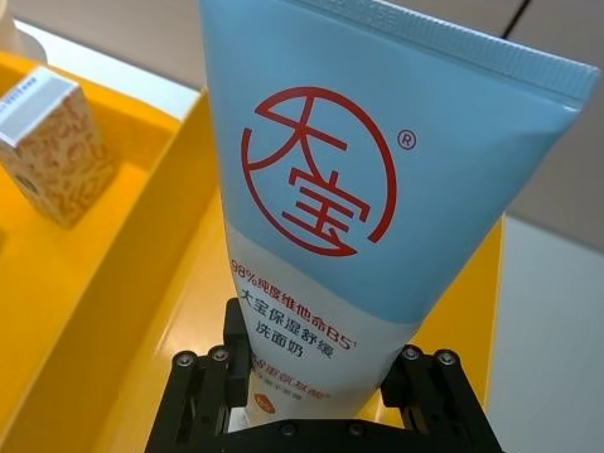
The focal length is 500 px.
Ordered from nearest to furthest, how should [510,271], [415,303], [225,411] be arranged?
[415,303] → [225,411] → [510,271]

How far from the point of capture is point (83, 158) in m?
0.35

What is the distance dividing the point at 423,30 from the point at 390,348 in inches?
3.28

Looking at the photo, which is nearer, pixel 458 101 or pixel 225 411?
pixel 458 101

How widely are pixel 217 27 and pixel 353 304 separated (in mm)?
68

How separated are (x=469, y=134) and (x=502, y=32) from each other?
0.27 m

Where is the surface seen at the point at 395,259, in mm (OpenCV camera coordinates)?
(19, 7, 104)

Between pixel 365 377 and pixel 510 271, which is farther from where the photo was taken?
pixel 510 271

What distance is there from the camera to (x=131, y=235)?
0.904ft

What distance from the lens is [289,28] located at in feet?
0.29

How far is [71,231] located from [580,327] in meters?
0.41

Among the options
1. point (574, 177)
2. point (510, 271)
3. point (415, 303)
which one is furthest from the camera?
point (510, 271)

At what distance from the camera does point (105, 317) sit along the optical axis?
0.27 metres

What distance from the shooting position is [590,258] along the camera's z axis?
17.24 inches

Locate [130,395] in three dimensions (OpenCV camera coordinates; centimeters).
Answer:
(-11.2, 11.0, 32.0)

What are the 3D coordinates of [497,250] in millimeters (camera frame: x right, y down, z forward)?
(111, 14, 287)

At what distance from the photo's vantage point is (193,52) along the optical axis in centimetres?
42.8

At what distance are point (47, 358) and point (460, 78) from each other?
221mm

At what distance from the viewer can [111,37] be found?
448 millimetres

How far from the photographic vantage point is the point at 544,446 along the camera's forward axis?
0.36 m

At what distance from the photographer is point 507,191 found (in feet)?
0.29

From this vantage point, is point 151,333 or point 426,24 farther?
point 151,333

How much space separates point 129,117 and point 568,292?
0.38m
